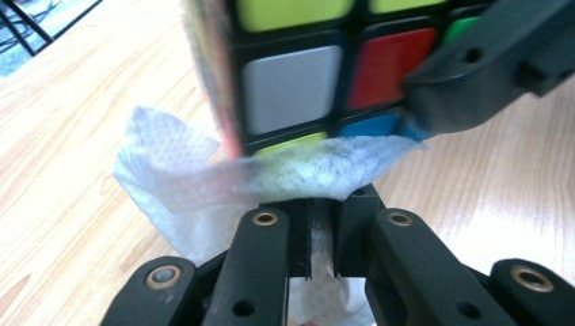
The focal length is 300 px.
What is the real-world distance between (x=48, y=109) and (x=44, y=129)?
0.079 feet

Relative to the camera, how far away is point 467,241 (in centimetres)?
17.0

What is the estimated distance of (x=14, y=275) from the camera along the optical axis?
0.19 metres

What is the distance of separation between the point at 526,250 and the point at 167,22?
0.36 meters

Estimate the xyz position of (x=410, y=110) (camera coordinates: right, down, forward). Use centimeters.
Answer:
(2.7, -1.2, 6.5)

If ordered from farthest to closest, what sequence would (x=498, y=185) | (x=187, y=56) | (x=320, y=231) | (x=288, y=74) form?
(x=187, y=56)
(x=498, y=185)
(x=320, y=231)
(x=288, y=74)

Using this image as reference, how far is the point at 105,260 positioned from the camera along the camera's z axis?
188 millimetres

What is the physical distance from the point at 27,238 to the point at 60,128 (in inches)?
3.80

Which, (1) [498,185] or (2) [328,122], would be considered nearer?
(2) [328,122]

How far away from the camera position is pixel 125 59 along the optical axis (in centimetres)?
28.6

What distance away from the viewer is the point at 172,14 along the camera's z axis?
1.032ft

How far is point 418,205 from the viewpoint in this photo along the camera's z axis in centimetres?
18.3

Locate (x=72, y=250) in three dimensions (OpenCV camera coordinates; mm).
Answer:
(-143, 58, 194)

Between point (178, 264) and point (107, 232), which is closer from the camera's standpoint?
point (178, 264)

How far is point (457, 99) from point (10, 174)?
30.9 cm

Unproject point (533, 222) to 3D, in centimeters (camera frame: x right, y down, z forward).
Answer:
(14.4, 3.4, 17.1)

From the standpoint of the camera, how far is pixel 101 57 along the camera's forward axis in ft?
0.96

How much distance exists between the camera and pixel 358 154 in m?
0.07

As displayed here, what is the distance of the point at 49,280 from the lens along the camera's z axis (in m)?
0.19

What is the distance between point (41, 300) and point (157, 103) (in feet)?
0.52

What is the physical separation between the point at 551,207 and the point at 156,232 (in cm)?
24.5

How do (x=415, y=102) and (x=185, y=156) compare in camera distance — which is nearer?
(x=415, y=102)

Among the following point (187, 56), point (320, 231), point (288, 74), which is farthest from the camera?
point (187, 56)
